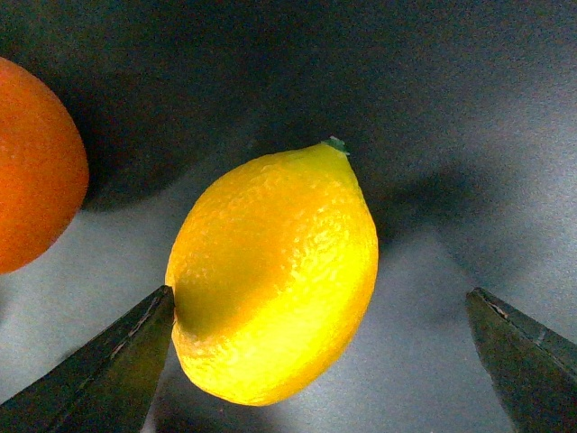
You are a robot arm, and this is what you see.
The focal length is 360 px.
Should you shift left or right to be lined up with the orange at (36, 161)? Left.
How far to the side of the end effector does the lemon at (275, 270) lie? Left: 1.1 centimetres.
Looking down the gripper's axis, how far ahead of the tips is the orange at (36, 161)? 4.7 centimetres.
